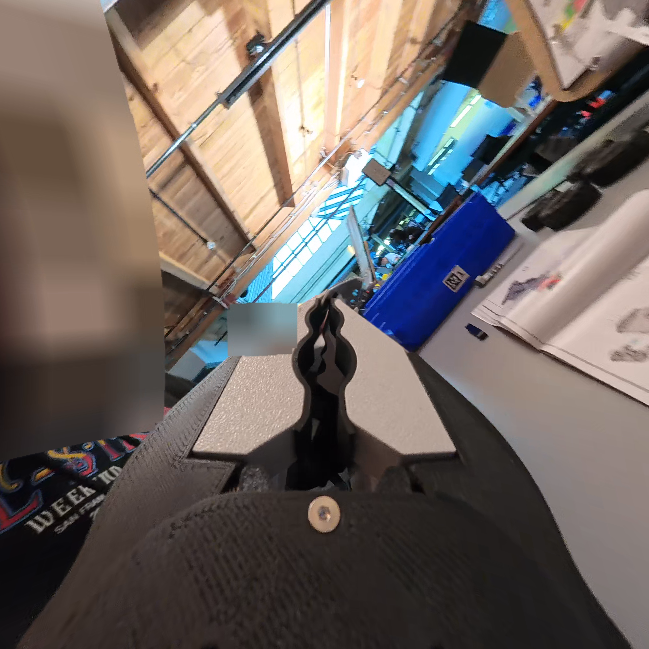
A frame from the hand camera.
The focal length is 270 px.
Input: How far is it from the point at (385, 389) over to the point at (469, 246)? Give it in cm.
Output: 48.0 centimeters.
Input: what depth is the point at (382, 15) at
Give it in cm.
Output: 413.6 centimeters.
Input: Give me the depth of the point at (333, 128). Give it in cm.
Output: 486.0 centimeters.
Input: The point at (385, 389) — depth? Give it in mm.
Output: 80 millimeters.
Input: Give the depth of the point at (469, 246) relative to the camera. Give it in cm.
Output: 47.1 centimeters.
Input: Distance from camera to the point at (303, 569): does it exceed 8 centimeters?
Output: Nope.
